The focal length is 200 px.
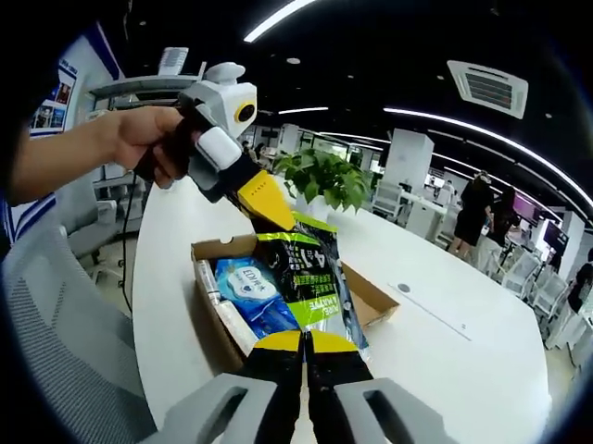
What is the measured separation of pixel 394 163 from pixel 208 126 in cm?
572.5

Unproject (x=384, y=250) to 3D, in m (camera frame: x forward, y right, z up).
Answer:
(0.690, 0.295, -0.045)

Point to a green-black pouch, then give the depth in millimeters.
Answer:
[310,282], 142 millimeters

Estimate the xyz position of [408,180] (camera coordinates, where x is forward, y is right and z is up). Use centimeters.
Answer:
(469.5, 283.5, 158.0)

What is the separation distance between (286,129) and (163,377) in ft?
20.696

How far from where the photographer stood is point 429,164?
470.0 centimetres

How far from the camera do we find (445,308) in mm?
410

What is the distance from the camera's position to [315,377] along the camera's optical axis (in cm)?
6.0

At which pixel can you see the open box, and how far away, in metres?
[216,319], 0.248 metres

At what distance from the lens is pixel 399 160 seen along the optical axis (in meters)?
4.707

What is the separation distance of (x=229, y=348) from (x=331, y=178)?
59.8 centimetres

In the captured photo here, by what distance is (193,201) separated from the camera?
31.98 inches

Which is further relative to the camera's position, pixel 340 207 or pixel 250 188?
pixel 340 207

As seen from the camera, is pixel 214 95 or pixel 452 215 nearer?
pixel 214 95

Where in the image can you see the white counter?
[463, 351]

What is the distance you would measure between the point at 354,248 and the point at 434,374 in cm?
48.0

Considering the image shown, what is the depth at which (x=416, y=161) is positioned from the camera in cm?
443.9

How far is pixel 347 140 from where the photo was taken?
5437 mm

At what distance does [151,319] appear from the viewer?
0.786 ft
